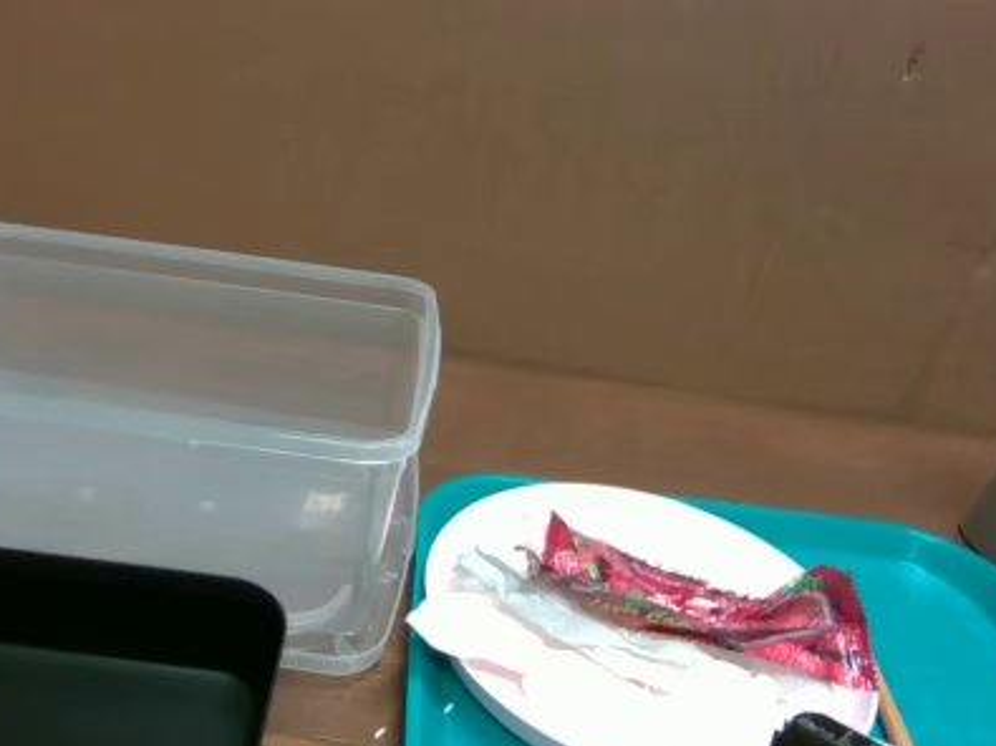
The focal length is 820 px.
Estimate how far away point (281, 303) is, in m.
0.435
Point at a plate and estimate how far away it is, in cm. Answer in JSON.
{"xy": [664, 530], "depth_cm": 41.3}
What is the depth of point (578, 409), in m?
0.562
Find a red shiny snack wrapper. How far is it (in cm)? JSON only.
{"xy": [798, 628], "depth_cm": 30.6}
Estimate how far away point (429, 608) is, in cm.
31.0
